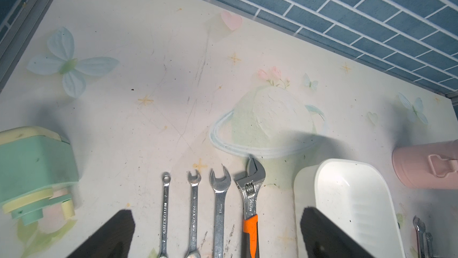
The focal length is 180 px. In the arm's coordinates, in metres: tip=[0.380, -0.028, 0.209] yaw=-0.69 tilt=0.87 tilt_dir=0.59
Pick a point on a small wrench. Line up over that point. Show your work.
Small wrench: pixel (166, 178)
Spot straight below the gripper: (175, 190)
Error right in the image ≈ -0.014 m
Error up in the image ≈ 0.015 m
Image right, in the arm's axes = (cos(yaw), sin(yaw)) = (cos(-0.69), sin(-0.69)) = (0.771, -0.637)
Image up, in the arm's axes = (-sin(yaw), cos(yaw)) = (0.637, 0.771)
Move = error right × image right + error up × image up = -0.014 × (0.771, -0.637) + 0.015 × (0.637, 0.771) = (-0.001, 0.020) m
New position = tip + move = (0.380, -0.028) + (-0.001, 0.020) = (0.379, -0.008) m
Distance to move = √((-0.001)² + 0.020²) = 0.02002 m
Already lined up (within 0.02 m)? 0.02002 ≥ 0.02, so no
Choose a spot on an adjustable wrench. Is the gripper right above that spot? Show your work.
Adjustable wrench: pixel (250, 183)
Spot straight below the gripper: (175, 190)
Error right in the image ≈ 0.121 m
Error up in the image ≈ 0.006 m
Image right, in the arm's axes = (cos(yaw), sin(yaw)) = (cos(-0.69), sin(-0.69)) = (0.771, -0.637)
Image up, in the arm's axes = (-sin(yaw), cos(yaw)) = (0.637, 0.771)
Move = error right × image right + error up × image up = 0.121 × (0.771, -0.637) + 0.006 × (0.637, 0.771) = (0.097, -0.072) m
New position = tip + move = (0.380, -0.028) + (0.097, -0.072) = (0.477, -0.100) m
Distance to move = √(0.097² + (-0.072)²) = 0.121 m
Lined up (within 0.02 m)? 0.121 ≥ 0.02, so no
